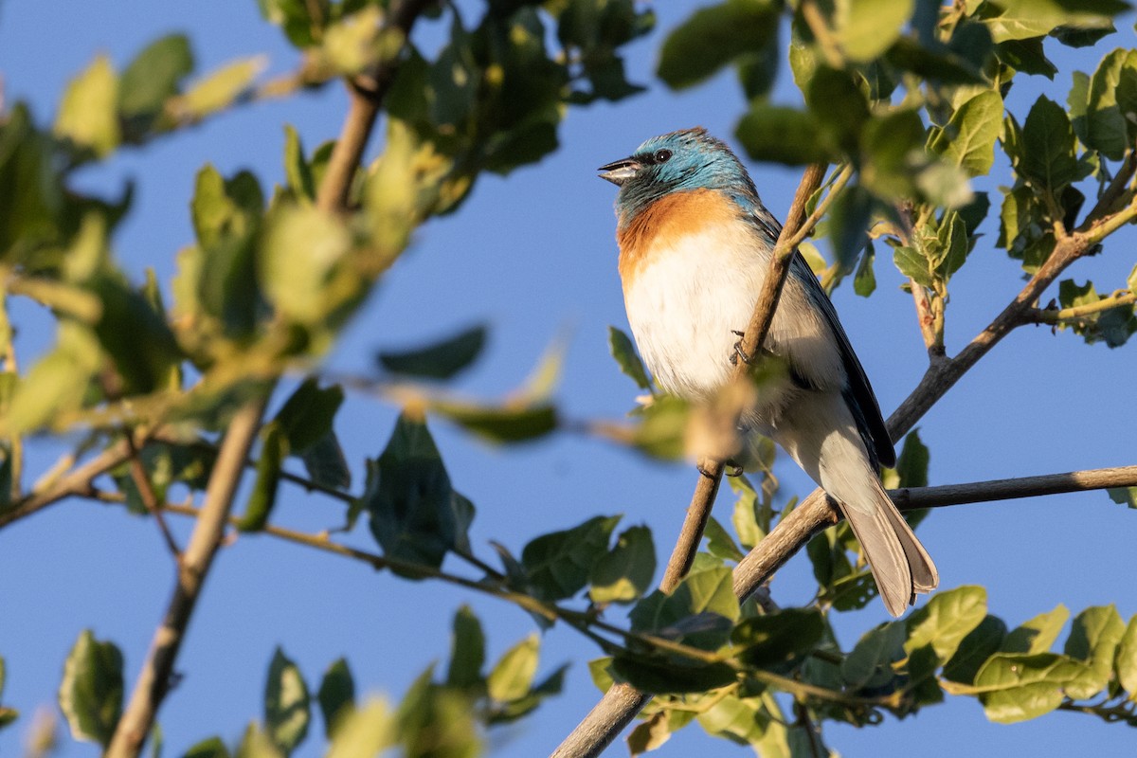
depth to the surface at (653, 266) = 46.7 centimetres
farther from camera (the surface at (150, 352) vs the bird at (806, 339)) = the bird at (806, 339)
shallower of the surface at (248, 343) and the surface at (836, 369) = the surface at (248, 343)
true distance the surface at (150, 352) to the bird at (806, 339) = 26.8 centimetres
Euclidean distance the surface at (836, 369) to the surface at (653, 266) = 5.3 centimetres
